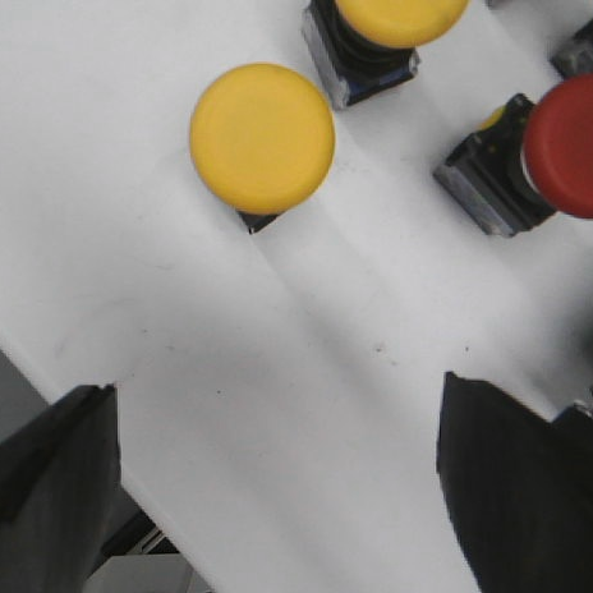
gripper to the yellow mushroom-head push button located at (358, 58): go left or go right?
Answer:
right
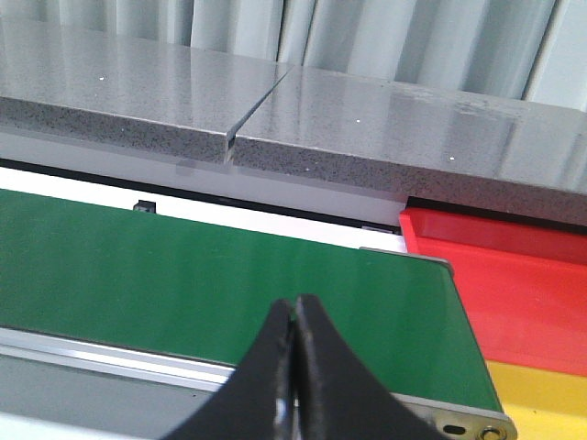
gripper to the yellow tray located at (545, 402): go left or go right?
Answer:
right
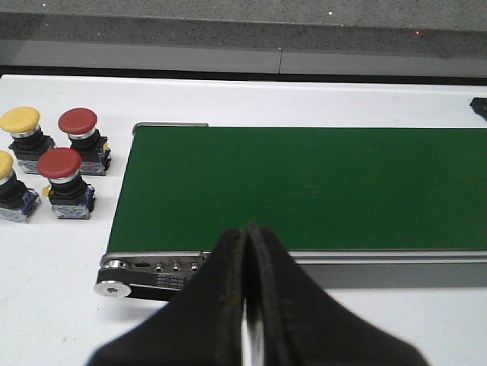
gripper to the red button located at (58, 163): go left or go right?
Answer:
left
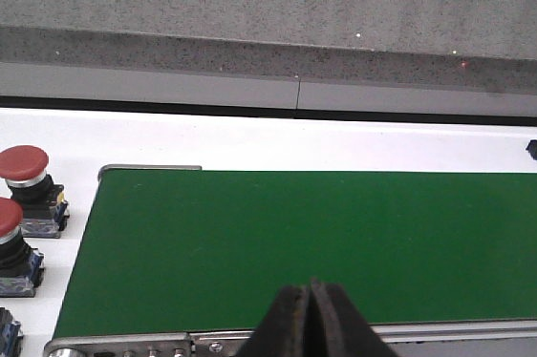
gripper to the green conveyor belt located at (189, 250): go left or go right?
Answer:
left
